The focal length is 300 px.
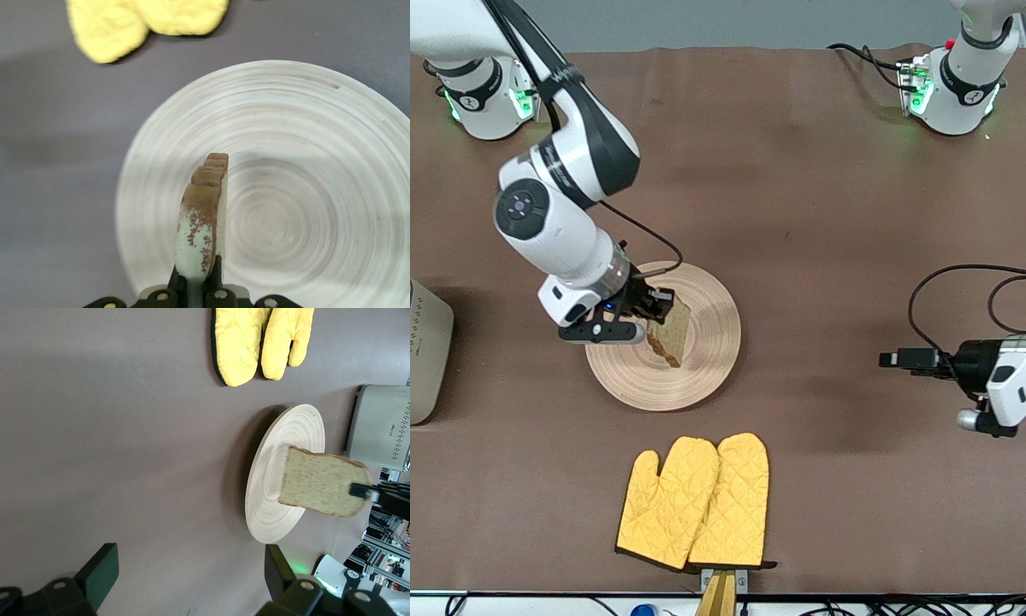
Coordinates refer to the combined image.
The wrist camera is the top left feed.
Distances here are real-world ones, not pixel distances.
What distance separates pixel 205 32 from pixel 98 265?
0.301 metres

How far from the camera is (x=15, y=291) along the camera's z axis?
1.393 ft

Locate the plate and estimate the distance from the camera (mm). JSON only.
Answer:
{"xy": [341, 208], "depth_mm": 264}

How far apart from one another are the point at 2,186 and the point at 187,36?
32.9 cm

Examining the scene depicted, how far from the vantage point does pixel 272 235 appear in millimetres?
293

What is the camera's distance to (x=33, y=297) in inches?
16.32

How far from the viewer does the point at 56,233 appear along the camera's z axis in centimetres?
39.5

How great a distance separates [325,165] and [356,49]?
0.108m

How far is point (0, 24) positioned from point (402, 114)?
0.475 meters

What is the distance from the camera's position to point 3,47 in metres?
0.402

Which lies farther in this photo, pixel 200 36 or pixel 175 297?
pixel 200 36

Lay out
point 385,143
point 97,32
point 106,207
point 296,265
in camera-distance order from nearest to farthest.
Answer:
point 385,143 < point 296,265 < point 97,32 < point 106,207

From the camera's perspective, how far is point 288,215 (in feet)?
0.938

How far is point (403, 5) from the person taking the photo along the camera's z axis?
0.249 m

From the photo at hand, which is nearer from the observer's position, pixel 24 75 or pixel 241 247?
pixel 241 247

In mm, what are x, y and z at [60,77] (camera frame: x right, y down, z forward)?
(-177, -93, 375)

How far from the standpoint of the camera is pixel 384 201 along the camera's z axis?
248 millimetres

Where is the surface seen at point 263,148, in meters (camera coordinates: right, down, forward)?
(0.058, -0.006, 0.291)
